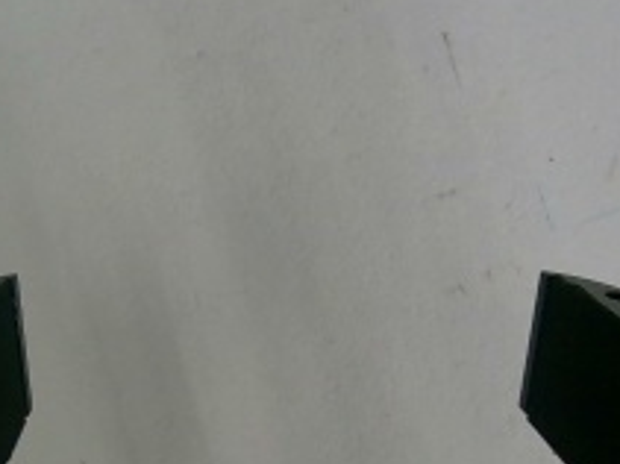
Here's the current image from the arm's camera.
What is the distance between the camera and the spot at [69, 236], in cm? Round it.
17 centimetres

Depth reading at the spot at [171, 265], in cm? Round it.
17 centimetres

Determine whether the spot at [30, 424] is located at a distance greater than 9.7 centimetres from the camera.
yes

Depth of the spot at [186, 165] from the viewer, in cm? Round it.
18 centimetres

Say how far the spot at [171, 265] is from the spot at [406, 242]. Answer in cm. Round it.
7 centimetres

